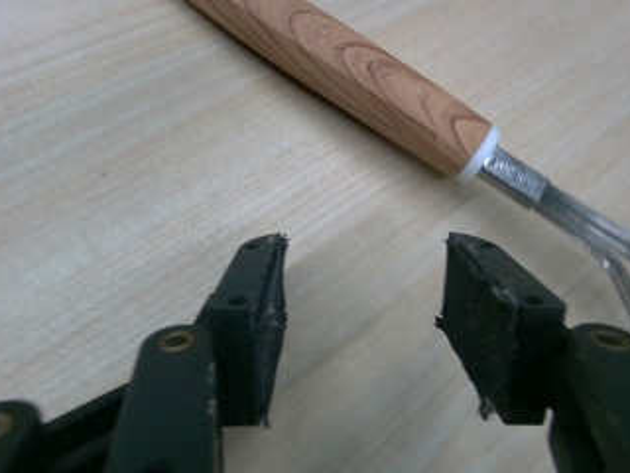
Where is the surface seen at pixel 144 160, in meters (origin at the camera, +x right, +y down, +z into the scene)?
(-0.050, -0.022, 0.128)

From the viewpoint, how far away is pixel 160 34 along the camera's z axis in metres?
0.14

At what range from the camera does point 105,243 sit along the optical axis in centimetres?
11.9

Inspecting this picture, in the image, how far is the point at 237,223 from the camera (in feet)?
0.42

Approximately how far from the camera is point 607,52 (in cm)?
17.6

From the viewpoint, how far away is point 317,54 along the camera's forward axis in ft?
0.43

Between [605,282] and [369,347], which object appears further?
[605,282]

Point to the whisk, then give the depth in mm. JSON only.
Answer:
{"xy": [377, 83], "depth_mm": 131}

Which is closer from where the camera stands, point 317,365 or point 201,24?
point 317,365

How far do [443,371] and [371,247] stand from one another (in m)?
0.04

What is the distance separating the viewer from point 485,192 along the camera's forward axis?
0.487 feet

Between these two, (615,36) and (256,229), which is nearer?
(256,229)

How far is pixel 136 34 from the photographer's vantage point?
13.8 centimetres

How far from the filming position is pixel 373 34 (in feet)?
0.51

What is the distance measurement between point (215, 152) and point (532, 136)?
4.49 inches

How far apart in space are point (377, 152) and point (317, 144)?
20 millimetres

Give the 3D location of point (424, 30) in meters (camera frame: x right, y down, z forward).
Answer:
(0.042, -0.078, 0.160)

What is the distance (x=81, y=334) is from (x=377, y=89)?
0.11 metres
